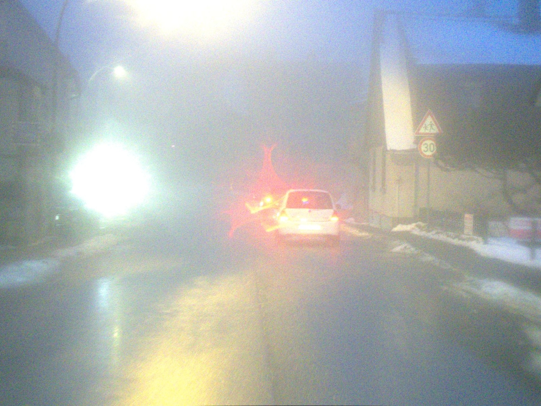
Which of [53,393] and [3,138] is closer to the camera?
[53,393]

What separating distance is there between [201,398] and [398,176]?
2866 centimetres

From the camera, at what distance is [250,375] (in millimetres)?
9177

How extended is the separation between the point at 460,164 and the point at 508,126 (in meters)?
2.96

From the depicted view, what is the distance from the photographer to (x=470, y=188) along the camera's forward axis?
36.2 metres

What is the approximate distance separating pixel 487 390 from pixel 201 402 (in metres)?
2.14

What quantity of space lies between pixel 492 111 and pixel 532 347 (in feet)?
63.4

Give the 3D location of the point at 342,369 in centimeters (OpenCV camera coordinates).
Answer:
(58, 136, 948)

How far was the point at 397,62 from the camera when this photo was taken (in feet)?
125

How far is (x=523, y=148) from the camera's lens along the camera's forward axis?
94.5 ft

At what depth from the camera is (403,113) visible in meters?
36.9

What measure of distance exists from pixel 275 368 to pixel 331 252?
61.7 ft

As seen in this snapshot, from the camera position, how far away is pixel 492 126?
3017 cm

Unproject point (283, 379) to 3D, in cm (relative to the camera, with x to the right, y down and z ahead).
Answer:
(10, 135, 898)

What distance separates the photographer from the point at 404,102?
122ft

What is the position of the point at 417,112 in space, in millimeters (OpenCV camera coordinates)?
(4180, -2570, 32913)

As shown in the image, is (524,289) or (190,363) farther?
(524,289)

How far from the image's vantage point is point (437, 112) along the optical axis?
32.7 m

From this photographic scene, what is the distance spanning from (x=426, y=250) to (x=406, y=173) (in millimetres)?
10175

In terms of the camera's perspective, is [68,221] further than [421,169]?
No

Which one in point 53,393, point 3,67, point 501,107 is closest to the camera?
point 53,393

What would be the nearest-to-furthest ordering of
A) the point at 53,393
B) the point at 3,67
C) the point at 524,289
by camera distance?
the point at 53,393 < the point at 524,289 < the point at 3,67

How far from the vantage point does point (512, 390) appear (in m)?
8.63
